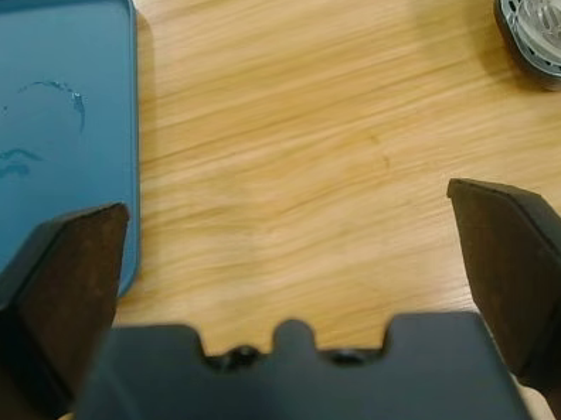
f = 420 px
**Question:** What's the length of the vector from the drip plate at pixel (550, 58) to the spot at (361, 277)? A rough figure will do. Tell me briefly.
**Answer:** 173 mm or so.

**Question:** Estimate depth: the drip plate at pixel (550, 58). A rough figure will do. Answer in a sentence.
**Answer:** Its depth is about 252 mm.

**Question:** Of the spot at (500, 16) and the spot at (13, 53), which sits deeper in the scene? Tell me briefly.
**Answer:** Farther: the spot at (13, 53)

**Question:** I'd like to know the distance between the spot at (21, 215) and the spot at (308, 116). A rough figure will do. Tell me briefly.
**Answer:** About 206 mm apart.

